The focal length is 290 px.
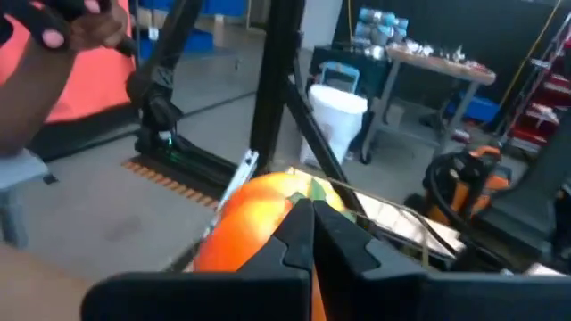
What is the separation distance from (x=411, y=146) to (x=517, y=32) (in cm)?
168.6

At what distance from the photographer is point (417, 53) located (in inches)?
79.50

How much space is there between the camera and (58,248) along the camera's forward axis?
4.063 feet

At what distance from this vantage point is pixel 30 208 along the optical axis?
139.3 centimetres

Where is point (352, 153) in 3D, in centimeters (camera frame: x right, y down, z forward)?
(56.5, -7.2, 254.3)

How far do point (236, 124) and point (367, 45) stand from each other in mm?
1336

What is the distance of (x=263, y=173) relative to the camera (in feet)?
1.537

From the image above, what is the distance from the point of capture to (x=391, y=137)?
314.9cm

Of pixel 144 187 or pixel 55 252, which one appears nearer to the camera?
pixel 55 252

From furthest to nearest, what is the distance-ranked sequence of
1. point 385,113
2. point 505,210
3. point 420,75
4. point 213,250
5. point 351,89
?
1. point 420,75
2. point 385,113
3. point 351,89
4. point 505,210
5. point 213,250

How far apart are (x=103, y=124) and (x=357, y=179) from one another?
73.33 inches

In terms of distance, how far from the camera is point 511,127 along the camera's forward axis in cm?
311.7

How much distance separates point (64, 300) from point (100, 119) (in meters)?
1.947

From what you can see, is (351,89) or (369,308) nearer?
(369,308)

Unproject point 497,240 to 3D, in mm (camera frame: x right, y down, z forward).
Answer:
(265, 99, 362)

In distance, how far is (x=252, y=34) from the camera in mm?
5094

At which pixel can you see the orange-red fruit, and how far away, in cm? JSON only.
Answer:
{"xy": [254, 224], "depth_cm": 11.0}

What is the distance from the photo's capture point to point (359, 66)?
2.173 m
